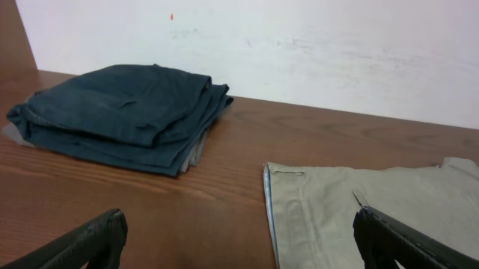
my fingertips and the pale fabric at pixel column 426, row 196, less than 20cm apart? No.
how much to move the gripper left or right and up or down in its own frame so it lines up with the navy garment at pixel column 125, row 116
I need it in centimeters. 17.1cm to the left, 6.1cm down.
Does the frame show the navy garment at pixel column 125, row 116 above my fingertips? Yes.
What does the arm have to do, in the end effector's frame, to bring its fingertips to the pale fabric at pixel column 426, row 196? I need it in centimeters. 26.2cm to the right, 15.5cm down, 19.5cm forward.
